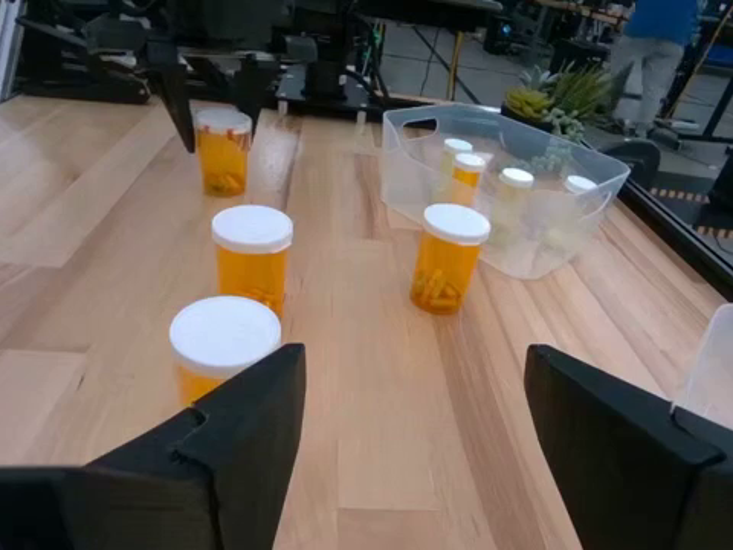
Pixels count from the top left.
The white cap at (251, 226) is how far from the camera? No need to be exact. Reply in plain English. Relative to the camera, the white cap at (251, 226) sits at a depth of 29 centimeters.
Tell me if the white cap at (251, 226) is wider than 8 centimeters. (Y/N) N
